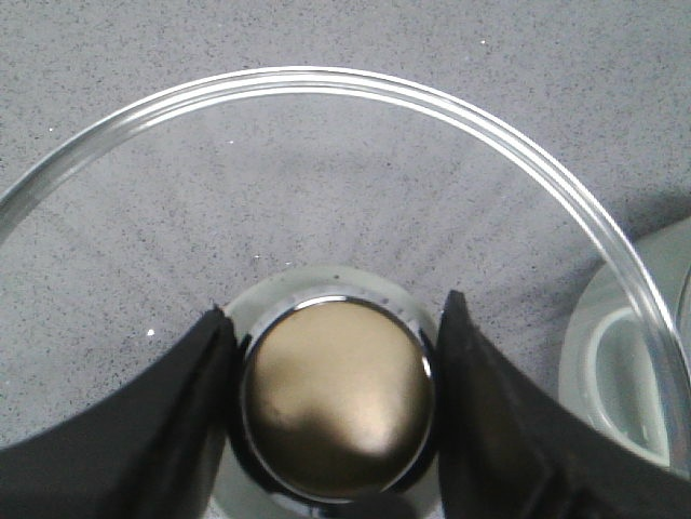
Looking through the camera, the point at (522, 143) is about 17.3 centimeters away.
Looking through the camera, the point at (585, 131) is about 43.1 centimeters away.
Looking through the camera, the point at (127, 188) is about 39.2 centimeters away.
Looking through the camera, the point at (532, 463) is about 7.3 centimeters away.
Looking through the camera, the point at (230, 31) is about 44.6 centimeters away.
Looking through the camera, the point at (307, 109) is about 42.4 centimeters away.
